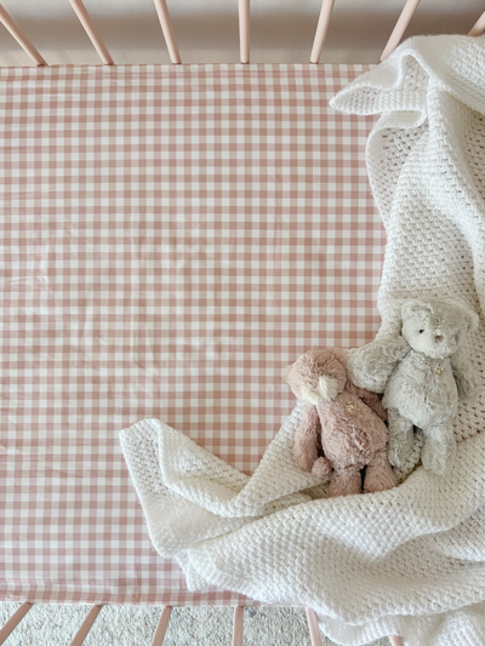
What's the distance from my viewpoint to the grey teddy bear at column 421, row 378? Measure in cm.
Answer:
86.9 cm.
